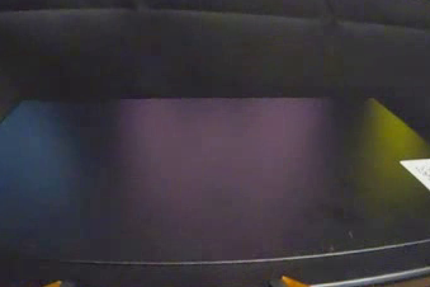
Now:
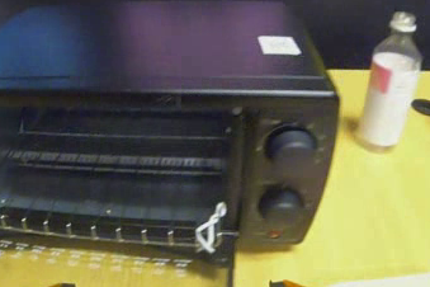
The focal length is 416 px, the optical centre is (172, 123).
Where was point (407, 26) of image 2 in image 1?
out of view
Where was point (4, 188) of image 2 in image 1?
out of view
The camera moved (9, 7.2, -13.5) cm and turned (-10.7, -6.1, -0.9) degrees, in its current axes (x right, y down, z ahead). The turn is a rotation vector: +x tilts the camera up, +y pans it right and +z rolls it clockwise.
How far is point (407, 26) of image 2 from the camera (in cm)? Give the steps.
In image 1: out of view, so can't triangulate
Estimated depth ≈ 41.9 cm
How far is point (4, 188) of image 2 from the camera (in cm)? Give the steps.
In image 1: out of view, so can't triangulate
Estimated depth ≈ 39.6 cm
